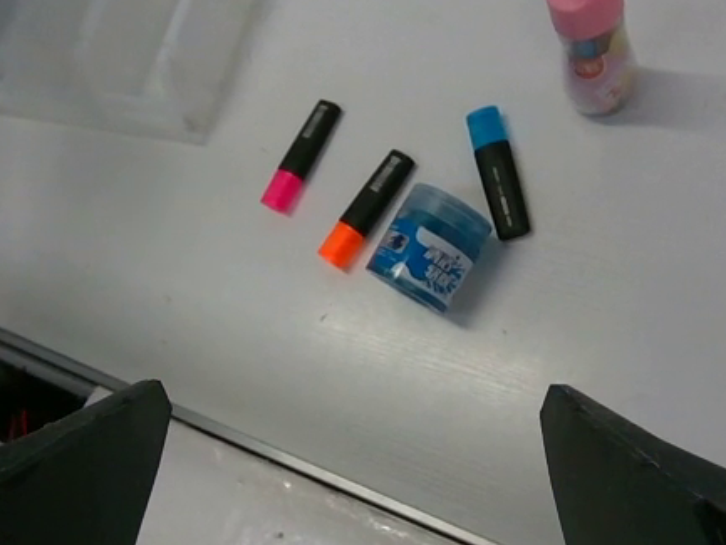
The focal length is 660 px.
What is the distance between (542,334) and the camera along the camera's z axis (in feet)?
1.46

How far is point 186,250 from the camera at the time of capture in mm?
607

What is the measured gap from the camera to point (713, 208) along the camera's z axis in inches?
16.69

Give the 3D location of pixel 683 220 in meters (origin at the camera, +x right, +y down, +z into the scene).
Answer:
(0.211, -0.034, 0.430)

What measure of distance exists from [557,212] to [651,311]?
0.316 ft

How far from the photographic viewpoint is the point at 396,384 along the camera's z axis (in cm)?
48.0

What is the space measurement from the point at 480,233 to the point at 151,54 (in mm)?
443

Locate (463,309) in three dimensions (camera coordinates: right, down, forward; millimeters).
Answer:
(73, 27, 476)

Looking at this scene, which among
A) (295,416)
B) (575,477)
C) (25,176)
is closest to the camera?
(575,477)

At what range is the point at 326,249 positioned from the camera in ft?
1.72

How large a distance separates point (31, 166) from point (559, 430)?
0.75 m

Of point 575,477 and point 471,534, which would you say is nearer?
point 575,477

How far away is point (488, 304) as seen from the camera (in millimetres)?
469

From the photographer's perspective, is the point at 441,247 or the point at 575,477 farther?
the point at 441,247

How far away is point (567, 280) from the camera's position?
0.45 meters

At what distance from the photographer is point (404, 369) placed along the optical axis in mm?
481

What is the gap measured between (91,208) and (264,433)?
0.32 metres

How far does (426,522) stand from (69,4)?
2.178ft

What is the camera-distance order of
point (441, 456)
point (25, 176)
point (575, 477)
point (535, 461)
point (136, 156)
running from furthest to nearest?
point (25, 176)
point (136, 156)
point (441, 456)
point (535, 461)
point (575, 477)

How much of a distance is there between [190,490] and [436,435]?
0.692ft

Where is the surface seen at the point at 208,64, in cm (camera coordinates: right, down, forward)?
(-14.5, -19.5, 63.4)

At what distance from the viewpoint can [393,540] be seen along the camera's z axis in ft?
1.45

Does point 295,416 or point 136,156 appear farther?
point 136,156
